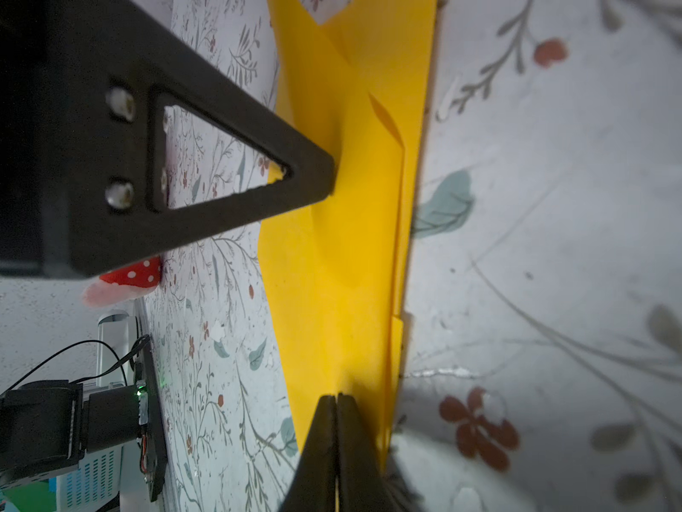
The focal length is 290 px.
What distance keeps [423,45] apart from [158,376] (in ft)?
1.456

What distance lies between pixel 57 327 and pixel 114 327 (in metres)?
0.153

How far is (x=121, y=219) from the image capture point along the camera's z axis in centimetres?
7.2

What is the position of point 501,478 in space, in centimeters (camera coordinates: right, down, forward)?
(3.5, 4.5, 6.3)

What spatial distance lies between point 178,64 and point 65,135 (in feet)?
0.102

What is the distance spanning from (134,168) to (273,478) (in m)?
0.138

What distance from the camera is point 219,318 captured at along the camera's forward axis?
203 mm

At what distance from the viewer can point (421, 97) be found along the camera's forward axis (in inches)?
3.09

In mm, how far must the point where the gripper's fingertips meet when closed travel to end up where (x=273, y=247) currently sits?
77

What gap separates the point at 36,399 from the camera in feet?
0.965

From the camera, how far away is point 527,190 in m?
0.060

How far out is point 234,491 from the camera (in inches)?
6.80

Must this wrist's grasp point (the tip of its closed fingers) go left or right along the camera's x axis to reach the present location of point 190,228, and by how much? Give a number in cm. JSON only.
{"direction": "left", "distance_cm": 4.2}

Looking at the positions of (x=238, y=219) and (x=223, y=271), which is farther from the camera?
(x=223, y=271)

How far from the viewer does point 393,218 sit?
0.274ft

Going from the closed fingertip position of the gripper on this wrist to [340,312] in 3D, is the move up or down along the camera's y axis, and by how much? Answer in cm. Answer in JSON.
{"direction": "up", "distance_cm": 3.0}

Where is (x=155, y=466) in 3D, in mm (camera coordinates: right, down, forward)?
(-200, 212, 312)

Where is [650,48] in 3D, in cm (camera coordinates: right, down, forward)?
(5.2, -3.2, 4.7)

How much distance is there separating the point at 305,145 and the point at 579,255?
0.080 m

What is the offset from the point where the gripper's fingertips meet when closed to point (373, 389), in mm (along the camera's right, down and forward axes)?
(11, -10, -7)

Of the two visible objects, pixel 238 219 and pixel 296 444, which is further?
pixel 296 444

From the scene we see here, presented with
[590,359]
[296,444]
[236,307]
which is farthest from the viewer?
[236,307]

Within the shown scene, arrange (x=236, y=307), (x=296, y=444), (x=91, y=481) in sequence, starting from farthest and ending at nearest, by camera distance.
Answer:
(x=91, y=481)
(x=236, y=307)
(x=296, y=444)

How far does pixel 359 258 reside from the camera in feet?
0.307

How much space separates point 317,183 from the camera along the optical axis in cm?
10.2

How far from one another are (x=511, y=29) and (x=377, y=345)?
3.19 inches

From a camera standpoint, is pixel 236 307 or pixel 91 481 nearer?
pixel 236 307
